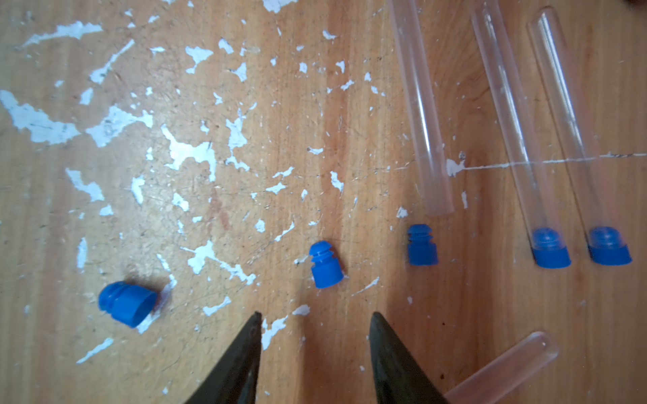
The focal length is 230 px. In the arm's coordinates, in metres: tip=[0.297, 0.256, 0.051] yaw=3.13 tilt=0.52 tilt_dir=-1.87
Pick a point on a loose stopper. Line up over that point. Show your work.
Loose stopper: at (325, 264)
Where the gripper would land: (307, 292)
Offset right in the image ≈ 0.008 m
Offset up in the image ≈ 0.018 m
Image right, in the arm's axes = (cos(yaw), sin(yaw)) = (cos(3.13), sin(3.13)) = (-1.000, 0.012)
Image up, in the arm's axes = (-sin(yaw), cos(yaw)) = (-0.012, -1.000)
Move = offset right × image right + offset up × image up = 0.008 × (-1.000, 0.012) + 0.018 × (-0.012, -1.000) = (-0.008, -0.018) m
New position = tip + move = (0.297, 0.256) + (-0.008, -0.018) = (0.289, 0.238) m
Distance to move = √((-0.008)² + (-0.018)²) = 0.01970 m
Already lined up (within 0.02 m)? 0.01970 < 0.02, so yes
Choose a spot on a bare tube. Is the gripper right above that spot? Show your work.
Bare tube: at (500, 367)
Where the gripper would land: (307, 292)
Offset right in the image ≈ 0.127 m
Offset up in the image ≈ -0.050 m
Image right, in the arm's axes = (cos(yaw), sin(yaw)) = (cos(3.13), sin(3.13)) = (-1.000, 0.012)
Image up, in the arm's axes = (-sin(yaw), cos(yaw)) = (-0.012, -1.000)
Move = offset right × image right + offset up × image up = 0.127 × (-1.000, 0.012) + (-0.050) × (-0.012, -1.000) = (-0.126, 0.052) m
New position = tip + move = (0.297, 0.256) + (-0.126, 0.052) = (0.171, 0.308) m
Distance to move = √((-0.126)² + 0.052²) = 0.136 m
Lined up (within 0.02 m)? 0.136 ≥ 0.02, so no
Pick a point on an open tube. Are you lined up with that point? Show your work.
Open tube: at (422, 115)
Where the gripper would land: (307, 292)
Offset right in the image ≈ 0.070 m
Offset up in the image ≈ 0.101 m
Image right, in the arm's axes = (cos(yaw), sin(yaw)) = (cos(3.13), sin(3.13)) = (-1.000, 0.012)
Image up, in the arm's axes = (-sin(yaw), cos(yaw)) = (-0.012, -1.000)
Move = offset right × image right + offset up × image up = 0.070 × (-1.000, 0.012) + 0.101 × (-0.012, -1.000) = (-0.071, -0.100) m
New position = tip + move = (0.297, 0.256) + (-0.071, -0.100) = (0.226, 0.156) m
Distance to move = √((-0.071)² + (-0.100)²) = 0.123 m
Lined up (within 0.02 m)? 0.123 ≥ 0.02, so no
